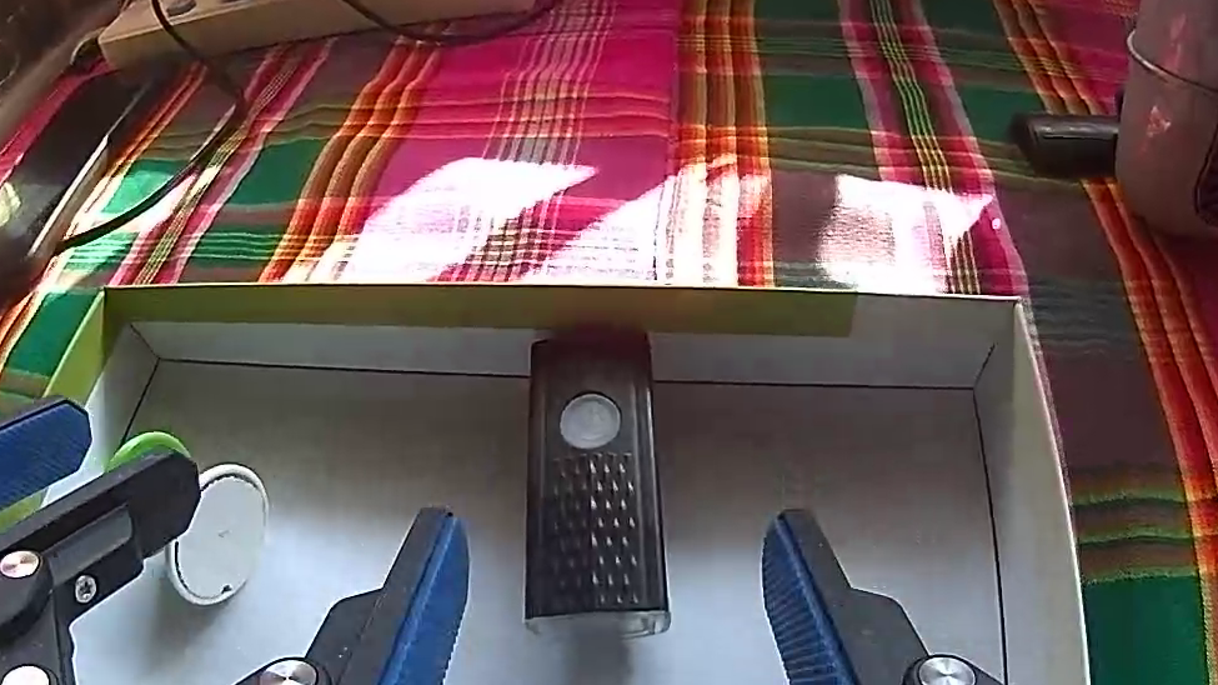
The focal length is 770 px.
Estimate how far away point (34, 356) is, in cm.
22.6
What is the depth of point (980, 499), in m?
0.161
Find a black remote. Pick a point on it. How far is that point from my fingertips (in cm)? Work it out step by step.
Where the fingertips would meet: pixel (614, 548), depth ≈ 12.9 cm
Black remote: pixel (596, 499), depth ≈ 14.9 cm
Ahead = object depth − fingertip depth = 14.9 − 12.9 = 2.0 cm
Right of the fingertips ≈ -0.3 cm
Down from the fingertips ≈ -0.4 cm
Distance = √(ahead² + right² + down²) = √(2.0² + (-0.3)² + (-0.4)²) = 2.1 cm
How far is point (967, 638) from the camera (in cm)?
14.2
